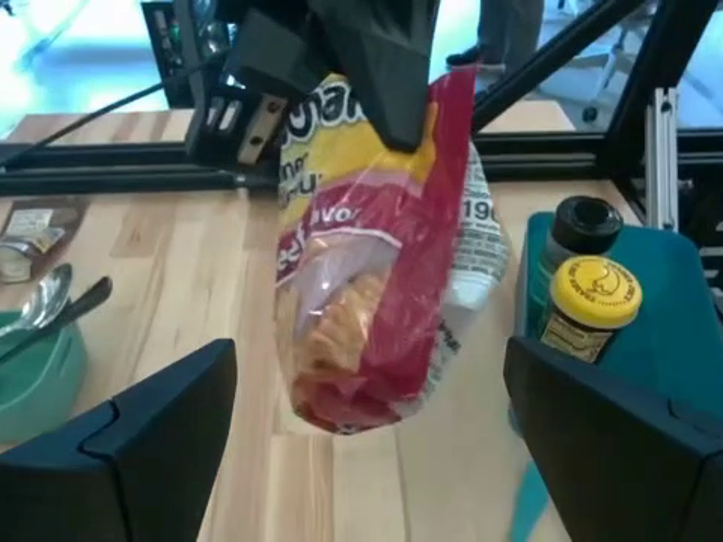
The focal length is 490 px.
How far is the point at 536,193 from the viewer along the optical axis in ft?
1.792

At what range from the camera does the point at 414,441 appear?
0.343 m

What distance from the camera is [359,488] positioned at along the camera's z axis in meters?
0.319

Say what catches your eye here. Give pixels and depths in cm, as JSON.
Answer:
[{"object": "bag", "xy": [380, 258], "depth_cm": 11.9}]

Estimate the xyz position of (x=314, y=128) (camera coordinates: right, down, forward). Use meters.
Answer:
(-0.015, -0.044, 0.150)

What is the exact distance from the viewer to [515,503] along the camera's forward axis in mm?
315

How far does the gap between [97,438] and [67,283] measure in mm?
328

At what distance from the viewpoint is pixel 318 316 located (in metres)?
0.116

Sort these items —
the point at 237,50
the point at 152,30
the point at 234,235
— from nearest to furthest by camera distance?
the point at 237,50
the point at 234,235
the point at 152,30

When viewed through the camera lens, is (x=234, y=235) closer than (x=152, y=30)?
Yes

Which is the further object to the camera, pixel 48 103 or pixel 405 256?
pixel 48 103

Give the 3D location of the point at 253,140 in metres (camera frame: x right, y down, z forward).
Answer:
(-0.050, -0.060, 0.223)

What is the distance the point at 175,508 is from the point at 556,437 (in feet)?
0.217

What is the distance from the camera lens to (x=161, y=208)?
1.705 ft

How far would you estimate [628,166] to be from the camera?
54.5 cm

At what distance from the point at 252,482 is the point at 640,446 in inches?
11.74

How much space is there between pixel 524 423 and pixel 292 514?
0.254m

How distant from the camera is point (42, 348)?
380mm
